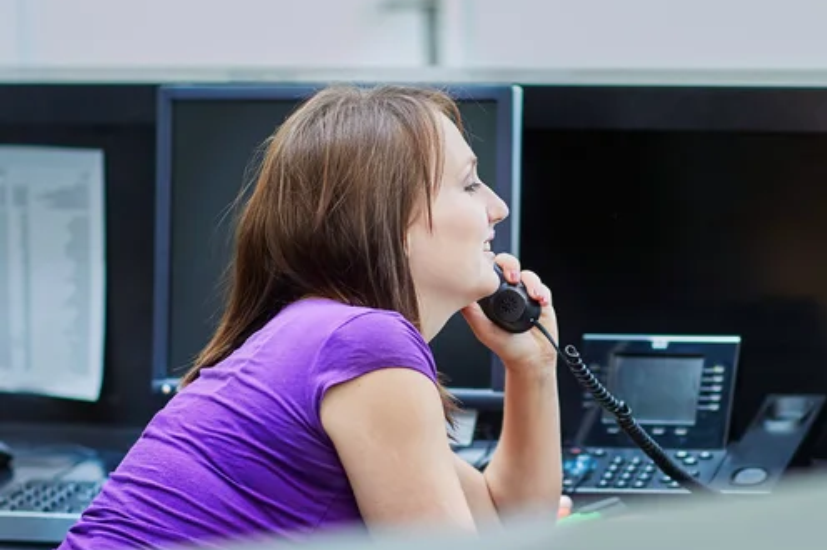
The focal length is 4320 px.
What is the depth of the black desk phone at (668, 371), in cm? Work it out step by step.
Edges: (479, 304), (822, 408)
True span across the line of sight: about 35.7 cm
Span in pixels = sqrt((822 - 479)^2 + (408 - 304)^2) = 358 px
Depth = focal length * true span / span in pixels = 4320 * 35.7 / 358 = 430.8 cm
